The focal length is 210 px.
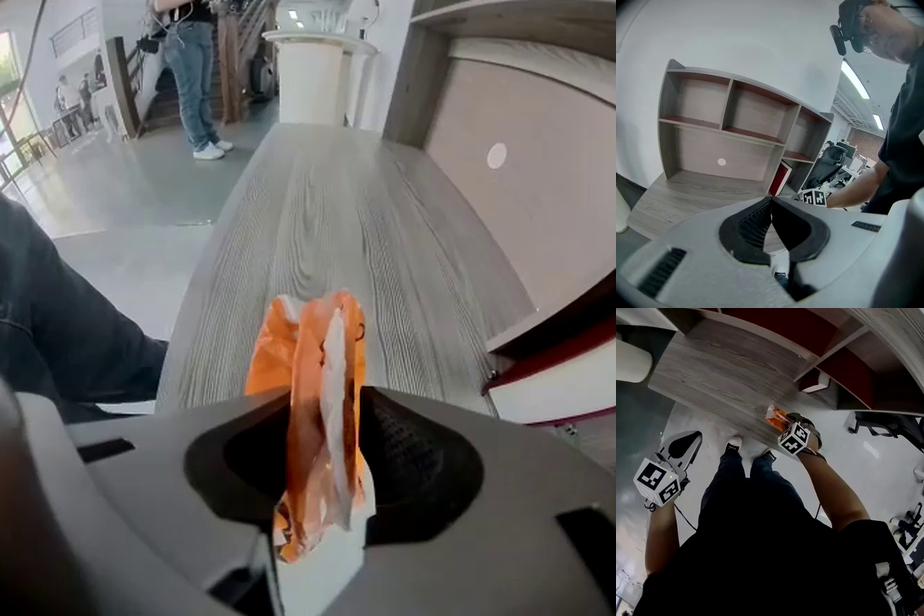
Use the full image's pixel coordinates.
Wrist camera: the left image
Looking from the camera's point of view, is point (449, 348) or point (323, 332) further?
point (449, 348)

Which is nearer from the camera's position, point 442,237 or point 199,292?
point 199,292

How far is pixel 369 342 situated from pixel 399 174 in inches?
14.65

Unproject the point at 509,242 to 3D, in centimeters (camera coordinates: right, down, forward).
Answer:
(32.9, -10.2, 23.7)

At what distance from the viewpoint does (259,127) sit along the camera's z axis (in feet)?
5.465

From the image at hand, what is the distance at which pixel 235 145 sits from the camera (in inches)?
55.36

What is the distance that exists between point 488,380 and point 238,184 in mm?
441

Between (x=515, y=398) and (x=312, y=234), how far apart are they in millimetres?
276

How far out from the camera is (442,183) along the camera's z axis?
353mm

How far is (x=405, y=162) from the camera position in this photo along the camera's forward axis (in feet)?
1.281

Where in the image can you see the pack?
(305, 357)

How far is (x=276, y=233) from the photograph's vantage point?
0.254 meters

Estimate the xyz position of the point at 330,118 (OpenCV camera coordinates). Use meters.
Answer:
(0.084, -0.981, 0.833)

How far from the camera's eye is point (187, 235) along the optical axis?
90.3 cm

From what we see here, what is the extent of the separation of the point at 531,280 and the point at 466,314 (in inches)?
6.04

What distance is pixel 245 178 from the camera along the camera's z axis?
323 mm

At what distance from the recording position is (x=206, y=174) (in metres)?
1.151

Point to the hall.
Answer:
(194, 53)
